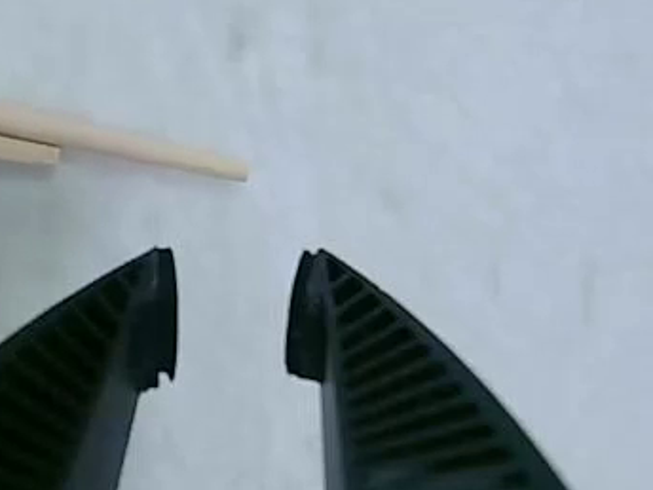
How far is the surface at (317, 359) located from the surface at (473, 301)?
approx. 3.4 inches
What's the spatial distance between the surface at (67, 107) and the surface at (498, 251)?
approx. 4.1 inches
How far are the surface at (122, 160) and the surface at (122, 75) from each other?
approx. 0.8 inches
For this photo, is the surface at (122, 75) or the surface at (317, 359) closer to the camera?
the surface at (317, 359)
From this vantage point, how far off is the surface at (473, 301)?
approx. 8.0 inches
